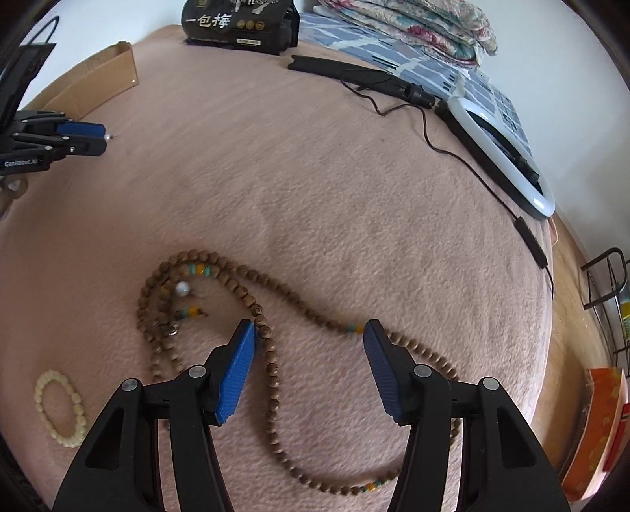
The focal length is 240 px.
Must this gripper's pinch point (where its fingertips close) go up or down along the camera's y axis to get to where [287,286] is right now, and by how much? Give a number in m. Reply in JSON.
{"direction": "up", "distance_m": 0.023}

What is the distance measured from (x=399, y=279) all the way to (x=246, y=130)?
17.0cm

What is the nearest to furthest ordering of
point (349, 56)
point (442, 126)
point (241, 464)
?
point (241, 464) < point (442, 126) < point (349, 56)

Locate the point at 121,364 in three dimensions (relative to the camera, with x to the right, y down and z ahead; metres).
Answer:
(-0.107, 0.059, 0.098)

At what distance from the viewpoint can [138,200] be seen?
0.139 m

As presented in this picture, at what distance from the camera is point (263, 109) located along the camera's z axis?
0.652 feet

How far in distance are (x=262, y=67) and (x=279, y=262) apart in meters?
0.285

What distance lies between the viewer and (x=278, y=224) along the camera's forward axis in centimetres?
14.8

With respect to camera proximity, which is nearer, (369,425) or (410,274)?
(369,425)

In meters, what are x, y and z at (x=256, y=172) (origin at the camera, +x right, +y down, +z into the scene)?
(-0.038, -0.063, 0.163)

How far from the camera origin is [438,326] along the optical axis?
0.137 meters

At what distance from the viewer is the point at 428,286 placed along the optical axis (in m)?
0.148

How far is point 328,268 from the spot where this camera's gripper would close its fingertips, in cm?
3.6

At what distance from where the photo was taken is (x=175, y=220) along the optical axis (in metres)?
0.138

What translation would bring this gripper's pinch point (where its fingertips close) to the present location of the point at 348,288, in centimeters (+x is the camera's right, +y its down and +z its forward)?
(2.1, -2.1, 0.9)

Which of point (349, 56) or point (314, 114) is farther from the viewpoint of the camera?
point (349, 56)

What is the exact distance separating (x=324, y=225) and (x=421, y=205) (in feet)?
0.288

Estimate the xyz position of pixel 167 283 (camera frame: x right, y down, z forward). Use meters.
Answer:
(-0.079, 0.012, 0.118)

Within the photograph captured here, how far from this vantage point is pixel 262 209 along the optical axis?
0.151 m

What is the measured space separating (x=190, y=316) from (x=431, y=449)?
0.117m

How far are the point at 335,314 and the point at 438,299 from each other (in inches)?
2.90

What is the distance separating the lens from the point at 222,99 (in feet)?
0.654

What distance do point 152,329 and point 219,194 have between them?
3.76 inches

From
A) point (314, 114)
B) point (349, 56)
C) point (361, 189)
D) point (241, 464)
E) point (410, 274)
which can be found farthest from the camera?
point (349, 56)

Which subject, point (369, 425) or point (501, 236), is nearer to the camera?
point (369, 425)

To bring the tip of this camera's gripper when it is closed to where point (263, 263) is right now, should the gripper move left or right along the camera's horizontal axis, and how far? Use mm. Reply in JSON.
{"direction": "left", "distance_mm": 27}

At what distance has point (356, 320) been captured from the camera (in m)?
0.132
